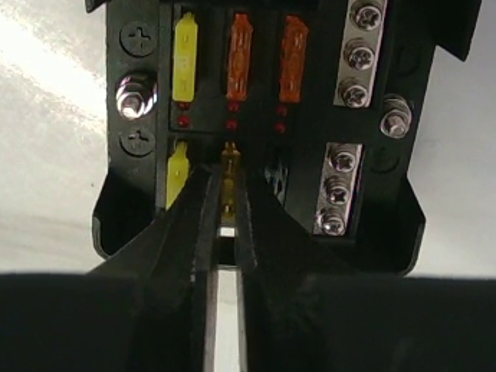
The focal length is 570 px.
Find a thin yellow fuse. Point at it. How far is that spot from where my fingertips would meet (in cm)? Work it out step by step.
Where the fingertips would meet: pixel (216, 178), depth ≈ 14.9 cm
Thin yellow fuse: pixel (184, 30), depth ≈ 12.8 cm
Ahead = object depth - fingertip depth = 12.8 - 14.9 = -2.1 cm
Right of the fingertips ≈ -0.7 cm
Down from the fingertips ≈ -3.6 cm
Straight-line distance = sqrt(ahead^2 + right^2 + down^2) = sqrt((-2.1)^2 + (-0.7)^2 + (-3.6)^2) = 4.2 cm
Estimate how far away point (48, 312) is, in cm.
3.3
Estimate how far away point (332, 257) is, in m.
0.09
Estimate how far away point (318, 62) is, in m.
0.13
